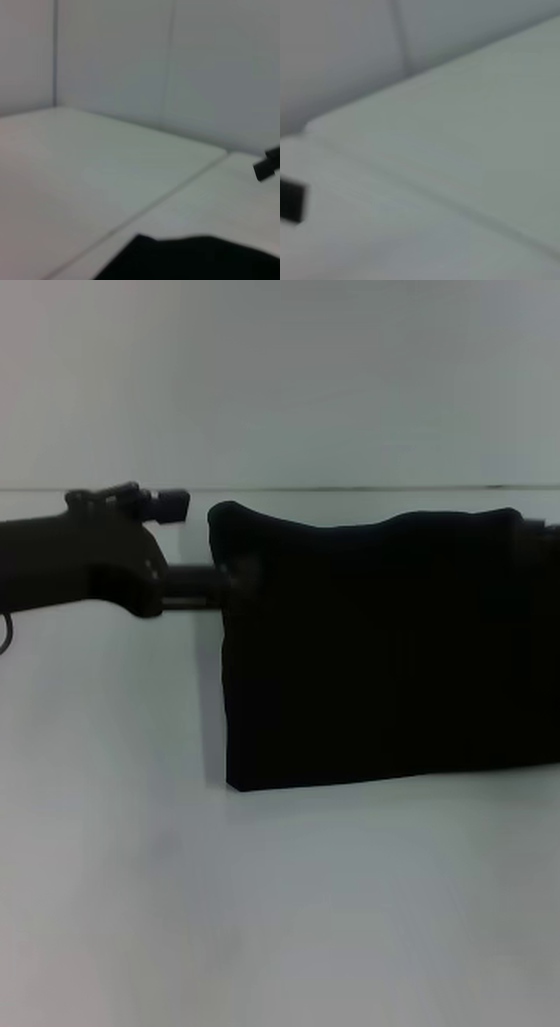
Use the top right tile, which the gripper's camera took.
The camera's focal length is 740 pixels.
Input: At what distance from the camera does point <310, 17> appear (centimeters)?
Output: It's about 88 cm away.
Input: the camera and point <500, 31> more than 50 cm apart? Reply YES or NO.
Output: YES
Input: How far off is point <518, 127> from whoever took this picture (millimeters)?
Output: I'd say 743 mm.
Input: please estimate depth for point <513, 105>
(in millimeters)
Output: Approximately 797 mm.
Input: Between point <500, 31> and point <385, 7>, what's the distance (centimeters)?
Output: My estimate is 19 cm.
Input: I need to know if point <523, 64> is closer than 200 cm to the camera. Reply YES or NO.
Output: YES
